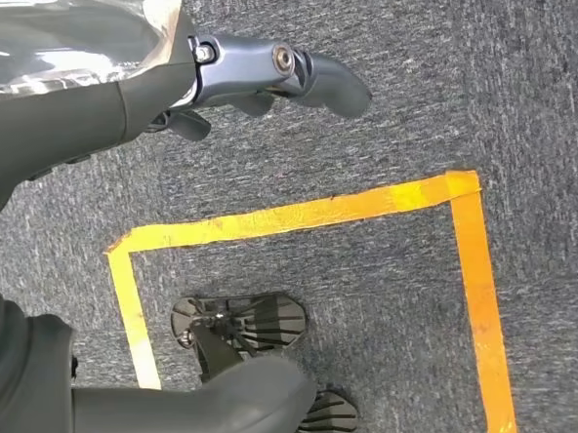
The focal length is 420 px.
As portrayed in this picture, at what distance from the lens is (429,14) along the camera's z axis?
1.543 feet

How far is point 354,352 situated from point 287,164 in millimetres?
253

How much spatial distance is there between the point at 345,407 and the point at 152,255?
1.039ft

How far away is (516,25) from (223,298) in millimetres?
464

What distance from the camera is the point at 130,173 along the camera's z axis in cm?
53.0

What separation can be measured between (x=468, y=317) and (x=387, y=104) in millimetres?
274

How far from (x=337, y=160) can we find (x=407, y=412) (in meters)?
0.333

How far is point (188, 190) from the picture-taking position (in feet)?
1.728

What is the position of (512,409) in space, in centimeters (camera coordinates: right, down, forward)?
(27.5, 23.9, 53.3)

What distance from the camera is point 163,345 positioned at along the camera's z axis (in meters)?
0.563

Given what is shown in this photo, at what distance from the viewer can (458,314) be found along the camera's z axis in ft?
1.710

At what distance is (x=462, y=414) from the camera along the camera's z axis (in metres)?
0.540

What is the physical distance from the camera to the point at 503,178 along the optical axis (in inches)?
19.38

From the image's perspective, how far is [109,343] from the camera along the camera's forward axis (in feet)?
1.869

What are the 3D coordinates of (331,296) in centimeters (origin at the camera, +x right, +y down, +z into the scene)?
(5.2, 10.1, 53.2)

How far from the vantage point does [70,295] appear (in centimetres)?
56.4

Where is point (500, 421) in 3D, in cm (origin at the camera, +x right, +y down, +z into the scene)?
(26.3, 25.7, 53.7)

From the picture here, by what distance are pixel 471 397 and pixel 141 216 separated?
47.6 centimetres
